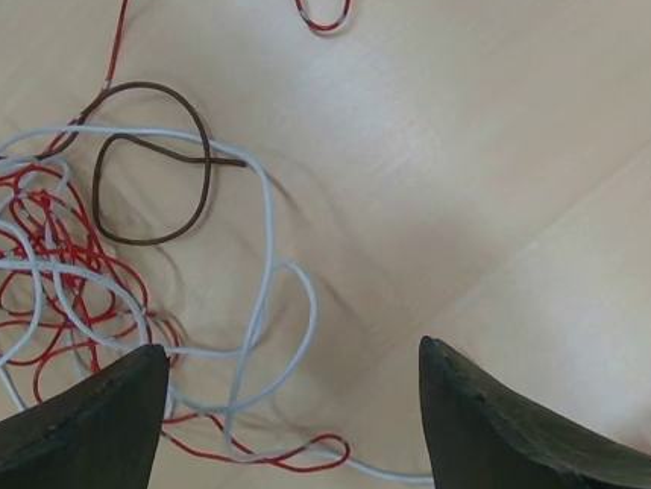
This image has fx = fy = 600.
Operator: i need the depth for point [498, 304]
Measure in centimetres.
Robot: 19.2
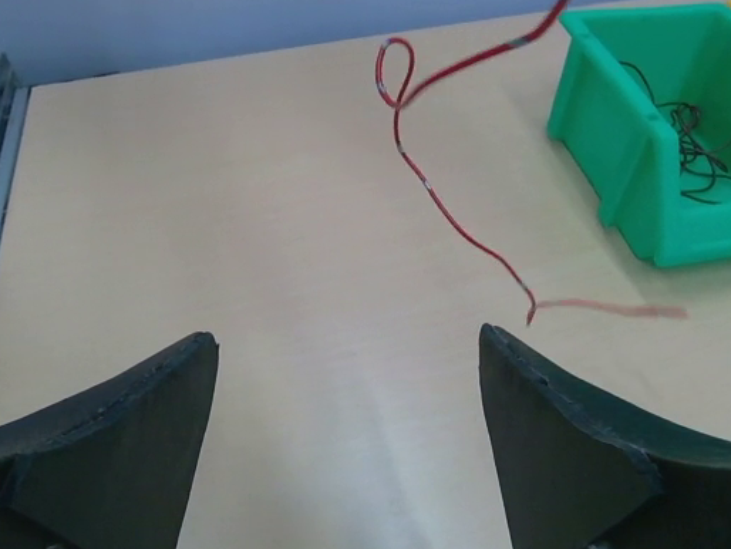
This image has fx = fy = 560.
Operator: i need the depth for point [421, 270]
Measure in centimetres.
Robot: 32.8
